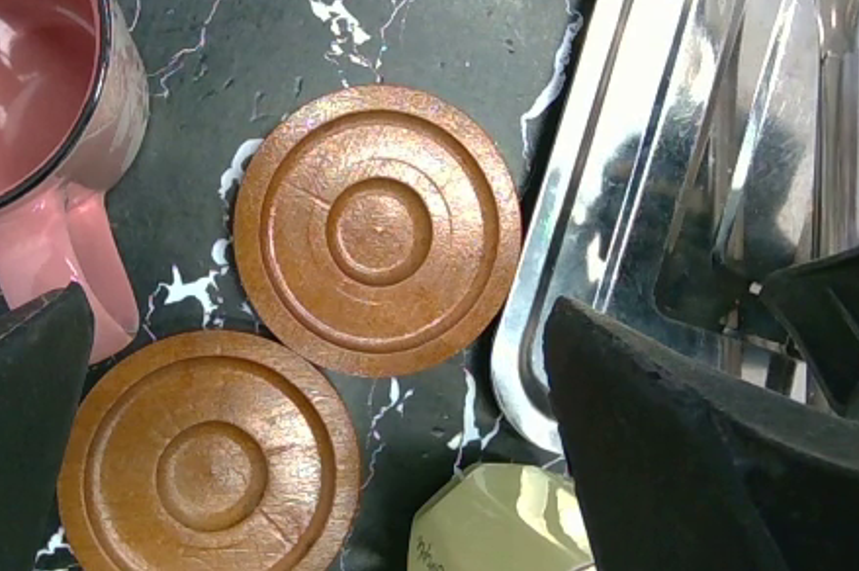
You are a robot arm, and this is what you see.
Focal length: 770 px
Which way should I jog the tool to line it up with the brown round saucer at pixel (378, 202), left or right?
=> Right
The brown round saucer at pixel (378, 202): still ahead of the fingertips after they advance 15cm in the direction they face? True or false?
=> False
